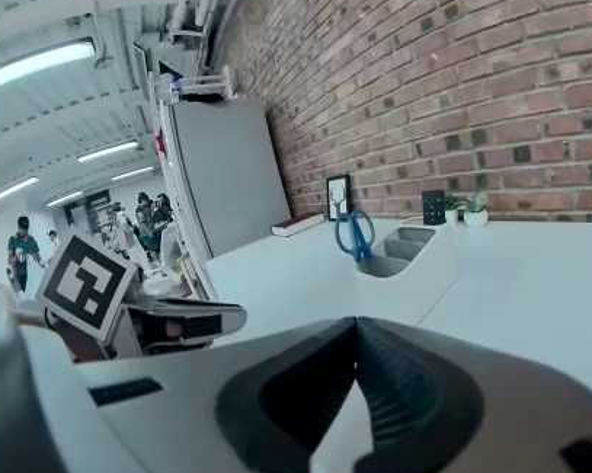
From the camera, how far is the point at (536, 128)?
The depth at the point at (536, 128) is 27 centimetres.
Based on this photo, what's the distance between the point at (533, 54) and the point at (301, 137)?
The point at (301, 137) lies at a distance from the point at (533, 54) of about 102 centimetres.
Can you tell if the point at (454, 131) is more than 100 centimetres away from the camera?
nope
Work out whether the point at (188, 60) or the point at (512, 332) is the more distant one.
Ranking the point at (188, 60) and the point at (512, 332) by depth, the farther comes out as the point at (188, 60).
